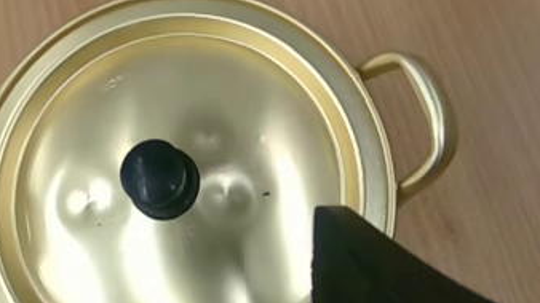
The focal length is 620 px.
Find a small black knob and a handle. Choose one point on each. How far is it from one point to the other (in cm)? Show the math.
Small black knob: pixel (157, 171), depth ≈ 23.1 cm
Handle: pixel (424, 82), depth ≈ 23.3 cm
Offset across the image ≈ 10.5 cm
Depth offset = 23.3 - 23.1 = 0.2 cm
Distance = sqrt(offset across the image^2 + depth offset^2) = sqrt(10.5^2 + 0.2^2) = 10.5 cm
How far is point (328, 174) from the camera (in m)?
0.247
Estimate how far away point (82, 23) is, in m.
0.278
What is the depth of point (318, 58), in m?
0.258
